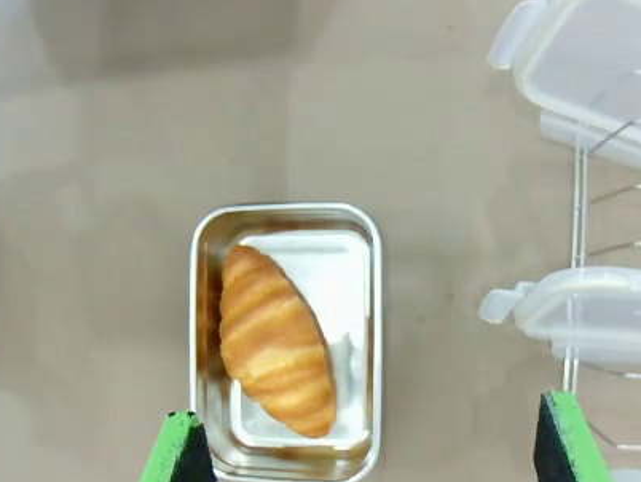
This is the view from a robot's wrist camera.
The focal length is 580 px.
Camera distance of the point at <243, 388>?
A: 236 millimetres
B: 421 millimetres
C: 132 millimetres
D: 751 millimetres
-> B: 421 millimetres
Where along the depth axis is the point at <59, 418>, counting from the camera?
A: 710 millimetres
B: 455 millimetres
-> B: 455 millimetres
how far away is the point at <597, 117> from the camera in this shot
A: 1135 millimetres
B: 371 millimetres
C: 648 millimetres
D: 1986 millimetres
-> B: 371 millimetres
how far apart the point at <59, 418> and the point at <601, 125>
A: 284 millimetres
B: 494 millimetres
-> B: 494 millimetres
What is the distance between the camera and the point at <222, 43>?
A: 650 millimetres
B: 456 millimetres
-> B: 456 millimetres
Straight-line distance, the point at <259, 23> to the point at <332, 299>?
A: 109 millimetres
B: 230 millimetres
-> B: 230 millimetres
